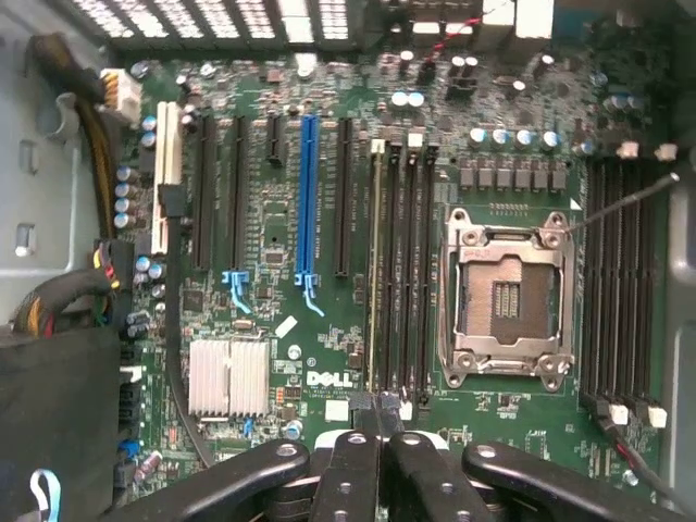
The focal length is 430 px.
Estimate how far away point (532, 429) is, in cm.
24.7
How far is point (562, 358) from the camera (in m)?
0.243
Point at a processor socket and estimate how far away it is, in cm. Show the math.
Location: (506, 276)
Edges: (505, 373), (509, 227)
Size in pixels = √((509 − 505)² + (373 − 227)²) = 146 px
Real size ≈ 8.3 cm
Depth = focal length × real size / size in pixels = 430 × 8.3 / 146 = 24.4 cm
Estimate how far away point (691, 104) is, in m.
0.233
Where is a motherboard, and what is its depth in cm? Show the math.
Location: (387, 196)
Edges: (138, 258), (665, 257)
Size in pixels = √((665 − 138)² + (258 − 257)²) = 527 px
Real size ≈ 30.6 cm
Depth = focal length × real size / size in pixels = 430 × 30.6 / 527 = 25.0 cm
